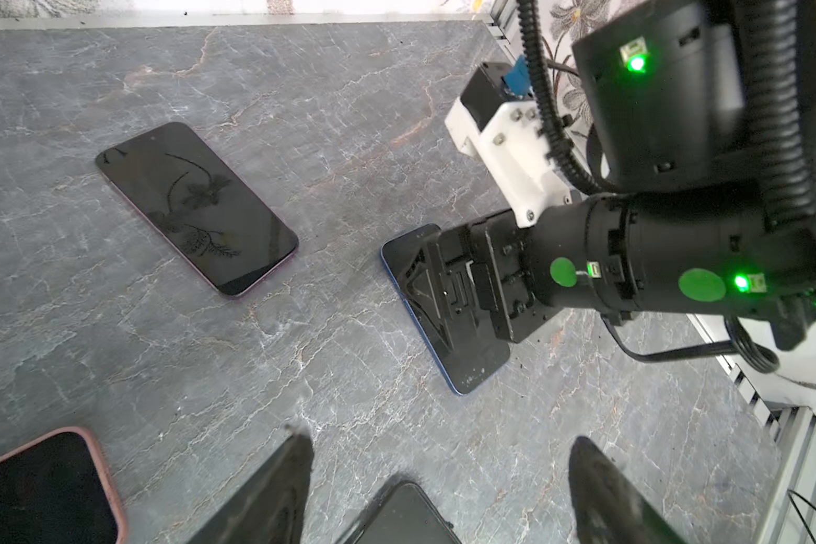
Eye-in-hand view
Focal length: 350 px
Input: Viewing the camera frame correctly, on which side of the gripper is the purple-edged phone, left or right?
Output: Left.
Input: Suppose the pink case @ [23, 496] gets flicked horizontally so it leaves the picture as soon as possible. Does it go left or right?
Output: Left.
Input: Measuring the gap starting at the purple-edged phone and ending at the gripper, which direction would the ruler point, from the camera's view, right or left?
Output: Right.
